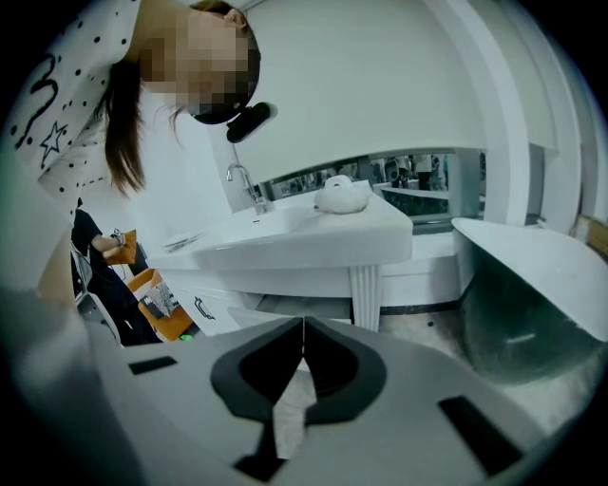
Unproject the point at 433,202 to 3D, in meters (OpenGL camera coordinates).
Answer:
(1.204, 0.373, -1.045)

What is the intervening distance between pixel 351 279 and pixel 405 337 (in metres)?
0.81

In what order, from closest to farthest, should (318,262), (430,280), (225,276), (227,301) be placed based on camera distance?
(318,262), (225,276), (227,301), (430,280)

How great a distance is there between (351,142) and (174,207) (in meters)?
1.47

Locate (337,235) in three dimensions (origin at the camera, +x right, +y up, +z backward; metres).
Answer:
(0.036, 0.007, -0.155)

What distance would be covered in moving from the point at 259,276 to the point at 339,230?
195 mm

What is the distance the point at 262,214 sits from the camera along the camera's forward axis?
68.1 centimetres

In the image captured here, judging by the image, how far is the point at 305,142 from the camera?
0.69 m

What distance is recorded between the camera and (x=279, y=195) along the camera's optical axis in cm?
131.5

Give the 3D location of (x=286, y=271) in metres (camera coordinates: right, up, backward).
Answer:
(-0.032, -0.052, -0.249)

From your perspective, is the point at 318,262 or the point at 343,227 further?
the point at 318,262

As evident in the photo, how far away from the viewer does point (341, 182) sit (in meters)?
0.34

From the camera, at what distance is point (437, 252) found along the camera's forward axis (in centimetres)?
57.5

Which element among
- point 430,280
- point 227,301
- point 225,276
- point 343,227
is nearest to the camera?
point 343,227

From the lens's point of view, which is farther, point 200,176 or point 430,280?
point 200,176

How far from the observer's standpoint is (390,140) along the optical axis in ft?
1.84

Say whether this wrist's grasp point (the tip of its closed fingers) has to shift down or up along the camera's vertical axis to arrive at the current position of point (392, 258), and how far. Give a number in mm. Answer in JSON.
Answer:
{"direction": "up", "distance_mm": 35}

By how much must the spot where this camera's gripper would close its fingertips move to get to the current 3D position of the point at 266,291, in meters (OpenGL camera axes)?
(-0.075, -0.054, -0.188)

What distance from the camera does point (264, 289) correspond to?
0.29 metres

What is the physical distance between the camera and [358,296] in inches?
9.15

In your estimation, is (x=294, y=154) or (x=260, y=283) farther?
(x=294, y=154)

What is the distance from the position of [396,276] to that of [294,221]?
1.991 ft

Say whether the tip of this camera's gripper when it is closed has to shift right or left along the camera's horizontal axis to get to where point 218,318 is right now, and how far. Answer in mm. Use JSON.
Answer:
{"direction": "left", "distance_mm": 338}

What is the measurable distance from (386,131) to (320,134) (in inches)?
13.28

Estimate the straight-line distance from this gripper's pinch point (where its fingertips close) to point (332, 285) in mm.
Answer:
142

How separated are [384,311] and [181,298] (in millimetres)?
1153

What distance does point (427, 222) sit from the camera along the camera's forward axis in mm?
827
